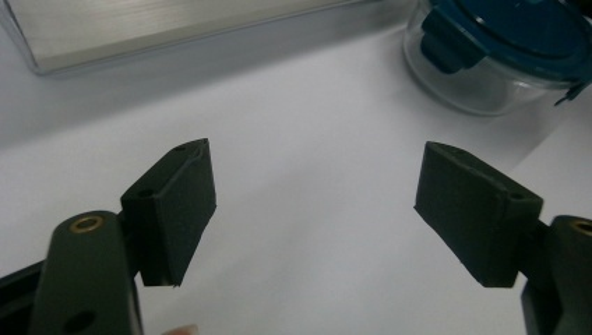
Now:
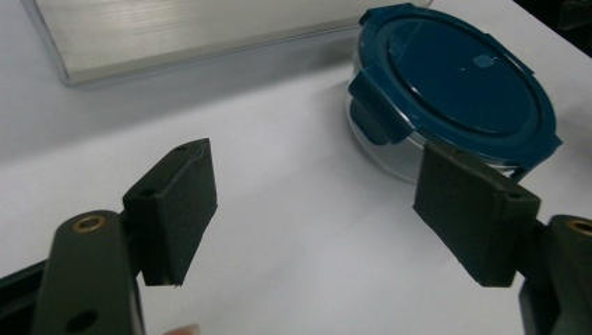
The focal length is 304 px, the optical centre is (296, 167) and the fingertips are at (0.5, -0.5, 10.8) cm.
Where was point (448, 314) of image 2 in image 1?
[455, 305]
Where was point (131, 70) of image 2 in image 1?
[107, 55]
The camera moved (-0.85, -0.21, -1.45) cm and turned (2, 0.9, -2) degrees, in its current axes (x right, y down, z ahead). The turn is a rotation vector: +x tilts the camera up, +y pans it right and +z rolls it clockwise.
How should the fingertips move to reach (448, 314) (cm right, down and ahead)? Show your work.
Match in image 1: (455, 305)
Lens distortion: small
With the camera's turn undone = (455, 305) rotated by (-2, -0.9, 2) degrees = (446, 322)
Parallax in y = 322 - 314 = 8 px, too small to triangulate
Estimated depth ≈ 18.9 cm
Right of the camera ≈ 9.6 cm
Down from the camera ≈ 9.2 cm
Offset = (right, down, depth) - fingertips = (9.6, 9.2, 18.9) - (0.5, -0.5, 10.8) = (9.1, 9.7, 8.1) cm
Between the fingers? no
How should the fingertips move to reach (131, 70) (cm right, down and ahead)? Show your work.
Match in image 1: (107, 55)
Lens distortion: small
With the camera's turn undone = (107, 55) rotated by (-2, -0.9, 2) degrees = (107, 59)
Parallax in x = 107 - 131 = -24 px
Pixels from centre = 107 - 296 = -189 px
Depth = (focal length · move right - pixels from centre · move ahead) / parallax = (304 · (-0.85) - (-189) · (-1.45)) / (-24) = (-258.4 - 274.05) / (-24) = -532.45 / (-24) = 22.2 cm
Right of the camera = (x - centre x) · depth / focal length = (131 - 296) · 22.2 / 304 = -12.0 cm
Down from the camera = (y - centre y) · depth / focal length = (70 - 167) · 22.2 / 304 = -7.1 cm
Offset = (right, down, depth) - fingertips = (-12.0, -7.1, 22.2) - (0.5, -0.5, 10.8) = (-12.5, -6.6, 11.4) cm
Between the fingers? no
